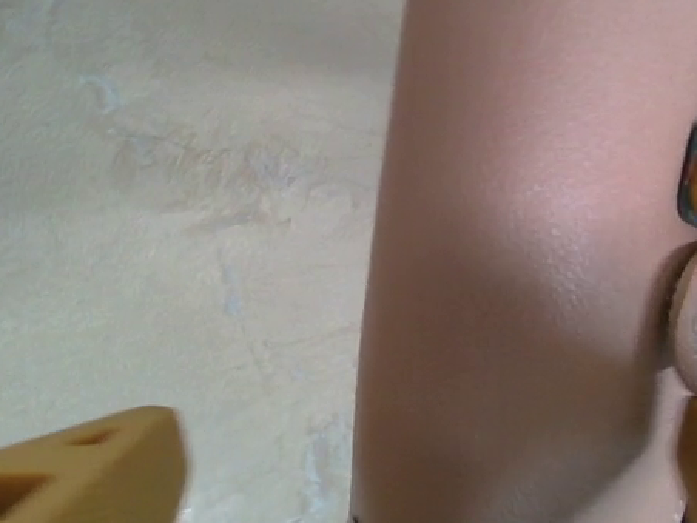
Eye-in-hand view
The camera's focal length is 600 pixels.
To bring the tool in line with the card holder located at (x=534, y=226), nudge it right.
